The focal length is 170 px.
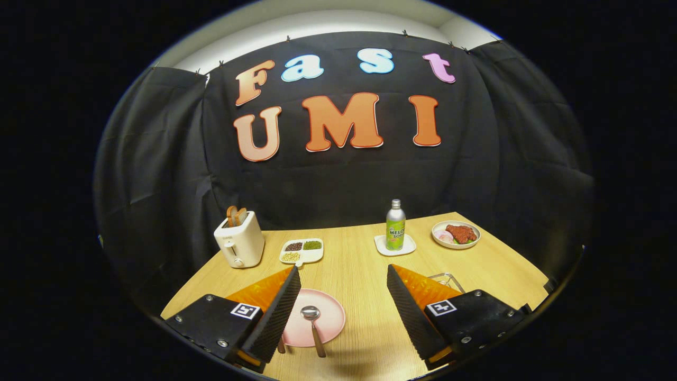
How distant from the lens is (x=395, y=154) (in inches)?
30.13

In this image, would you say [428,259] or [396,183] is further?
[396,183]

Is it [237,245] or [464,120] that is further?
[464,120]

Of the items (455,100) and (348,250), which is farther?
(455,100)

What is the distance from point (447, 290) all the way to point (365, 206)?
75.6 centimetres

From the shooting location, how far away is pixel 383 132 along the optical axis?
2.422ft

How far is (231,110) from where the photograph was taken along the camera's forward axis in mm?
724

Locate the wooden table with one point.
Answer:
[359,264]

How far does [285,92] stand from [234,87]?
0.400 metres

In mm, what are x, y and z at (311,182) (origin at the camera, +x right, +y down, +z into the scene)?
(-151, -81, 821)

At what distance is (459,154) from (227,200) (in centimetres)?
133.0

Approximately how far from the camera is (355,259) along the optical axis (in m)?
0.527

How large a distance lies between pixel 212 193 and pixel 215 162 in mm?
219

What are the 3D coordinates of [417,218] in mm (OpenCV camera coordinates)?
(357, 117, 774)

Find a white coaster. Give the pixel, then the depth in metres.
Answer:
(410, 246), 0.548 metres

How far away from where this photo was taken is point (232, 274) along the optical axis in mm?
434

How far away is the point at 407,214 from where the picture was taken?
2.756 feet

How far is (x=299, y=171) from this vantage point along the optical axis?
80.8 cm

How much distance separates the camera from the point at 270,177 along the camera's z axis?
0.823 m
